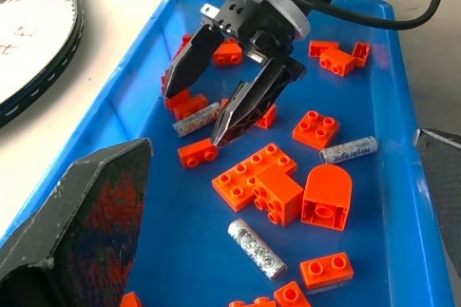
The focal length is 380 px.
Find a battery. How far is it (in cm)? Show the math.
Location: (256, 248)
Edges: (232, 222), (281, 275)
Size in pixels = √((281 - 232)² + (275 - 222)²) = 72 px
Physical size ≈ 4.5 cm
Distance = focal length × physical size / size in pixels = 380 × 4.5 / 72 = 23.8 cm
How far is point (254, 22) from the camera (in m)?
0.247
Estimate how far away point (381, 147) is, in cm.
29.1
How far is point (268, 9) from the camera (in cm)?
24.4
